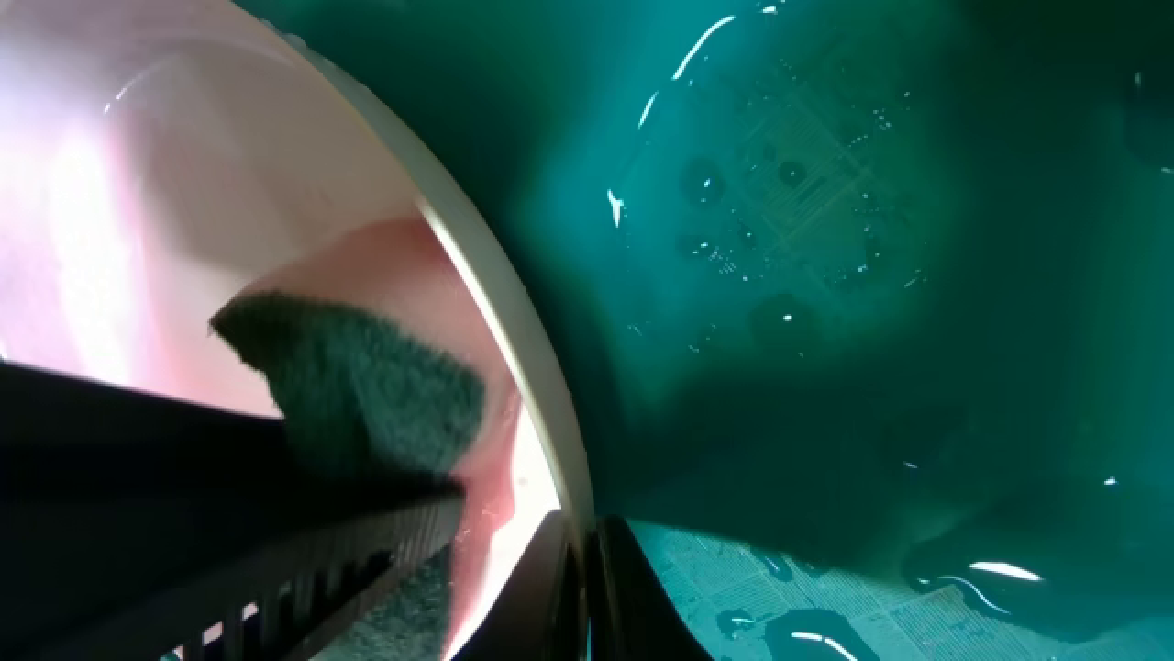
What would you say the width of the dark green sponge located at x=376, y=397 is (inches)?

1 inch

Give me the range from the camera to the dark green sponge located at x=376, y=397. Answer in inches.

4 inches

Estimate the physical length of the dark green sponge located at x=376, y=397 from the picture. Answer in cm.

5 centimetres

